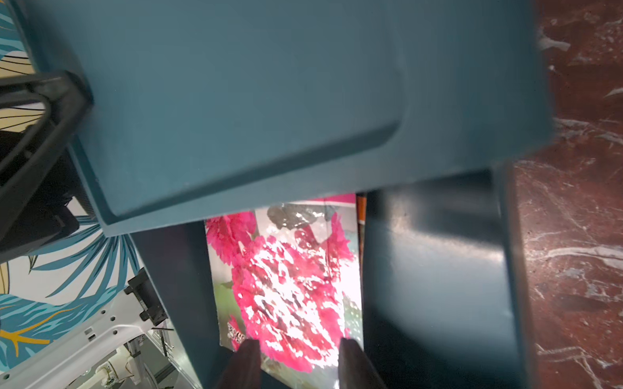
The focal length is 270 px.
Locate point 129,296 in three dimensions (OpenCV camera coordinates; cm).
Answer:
(-28.0, 14.6, 39.4)

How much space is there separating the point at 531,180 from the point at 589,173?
0.032m

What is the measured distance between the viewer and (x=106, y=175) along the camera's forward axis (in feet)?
0.384

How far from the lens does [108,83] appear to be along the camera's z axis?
94 mm

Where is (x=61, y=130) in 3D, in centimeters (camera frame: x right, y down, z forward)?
(-10.5, -2.5, 10.6)

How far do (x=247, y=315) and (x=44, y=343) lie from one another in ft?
2.471

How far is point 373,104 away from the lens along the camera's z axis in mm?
42

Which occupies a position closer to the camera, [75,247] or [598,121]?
[598,121]

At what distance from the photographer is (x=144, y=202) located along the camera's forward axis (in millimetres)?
102

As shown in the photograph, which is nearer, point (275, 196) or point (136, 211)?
point (275, 196)

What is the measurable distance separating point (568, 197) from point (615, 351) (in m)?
0.123

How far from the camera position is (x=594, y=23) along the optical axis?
18.1cm

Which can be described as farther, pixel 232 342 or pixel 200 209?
pixel 232 342

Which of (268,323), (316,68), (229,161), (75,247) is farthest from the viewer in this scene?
(75,247)

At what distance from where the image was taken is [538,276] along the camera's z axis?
237 millimetres

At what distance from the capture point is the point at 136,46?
3.11 inches

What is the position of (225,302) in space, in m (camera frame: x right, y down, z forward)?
(-0.052, 0.060, 0.155)

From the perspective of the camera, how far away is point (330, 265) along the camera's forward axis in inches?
4.27

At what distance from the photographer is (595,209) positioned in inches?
8.09

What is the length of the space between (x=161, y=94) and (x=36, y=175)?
81mm

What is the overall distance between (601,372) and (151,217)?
1.157ft

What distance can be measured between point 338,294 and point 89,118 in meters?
0.127

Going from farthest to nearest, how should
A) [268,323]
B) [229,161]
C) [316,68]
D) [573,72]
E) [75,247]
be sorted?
1. [75,247]
2. [573,72]
3. [268,323]
4. [229,161]
5. [316,68]
